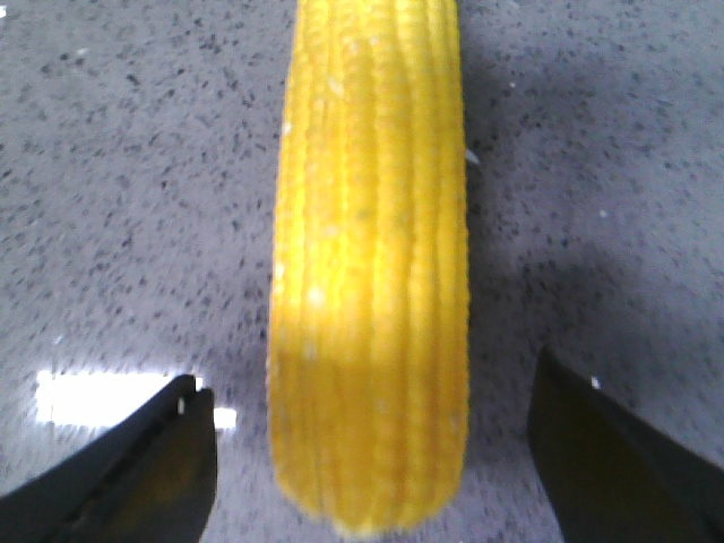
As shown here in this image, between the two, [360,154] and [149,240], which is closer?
[360,154]

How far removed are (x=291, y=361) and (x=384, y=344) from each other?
2.3 centimetres

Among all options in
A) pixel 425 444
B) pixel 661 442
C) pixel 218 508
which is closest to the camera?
pixel 661 442

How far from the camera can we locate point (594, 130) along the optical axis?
17.4 cm

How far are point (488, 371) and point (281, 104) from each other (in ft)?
0.343

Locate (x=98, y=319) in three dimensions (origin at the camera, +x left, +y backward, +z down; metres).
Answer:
(0.079, -0.171, 0.019)

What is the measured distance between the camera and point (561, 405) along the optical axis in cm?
9.9

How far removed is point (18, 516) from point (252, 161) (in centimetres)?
12.2

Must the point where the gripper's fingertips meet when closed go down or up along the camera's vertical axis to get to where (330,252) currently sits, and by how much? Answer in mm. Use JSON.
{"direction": "up", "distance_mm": 33}

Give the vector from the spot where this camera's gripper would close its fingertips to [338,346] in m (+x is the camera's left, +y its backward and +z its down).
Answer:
(0.007, -0.010, -0.012)

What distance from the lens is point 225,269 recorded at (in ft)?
0.563

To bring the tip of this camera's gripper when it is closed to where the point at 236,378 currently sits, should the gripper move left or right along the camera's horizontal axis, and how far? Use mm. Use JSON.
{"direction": "left", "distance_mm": 40}

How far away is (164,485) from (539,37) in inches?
6.35

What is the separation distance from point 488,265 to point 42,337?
138mm

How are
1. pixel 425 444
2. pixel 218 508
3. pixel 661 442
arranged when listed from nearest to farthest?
pixel 661 442
pixel 425 444
pixel 218 508

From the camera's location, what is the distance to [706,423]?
0.172m

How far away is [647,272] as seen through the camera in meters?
0.173

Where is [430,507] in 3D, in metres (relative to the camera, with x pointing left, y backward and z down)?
(-0.017, -0.132, 0.058)

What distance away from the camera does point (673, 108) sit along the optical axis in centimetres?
17.5

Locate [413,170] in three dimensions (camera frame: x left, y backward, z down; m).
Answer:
(-0.013, -0.131, -0.021)

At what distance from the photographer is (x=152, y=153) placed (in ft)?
0.566

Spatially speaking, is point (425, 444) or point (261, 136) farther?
point (261, 136)

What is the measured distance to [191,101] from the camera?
17.3cm

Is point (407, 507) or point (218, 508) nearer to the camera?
point (407, 507)

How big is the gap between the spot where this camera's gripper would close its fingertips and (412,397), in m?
0.014

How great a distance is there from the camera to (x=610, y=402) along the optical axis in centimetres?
9.5
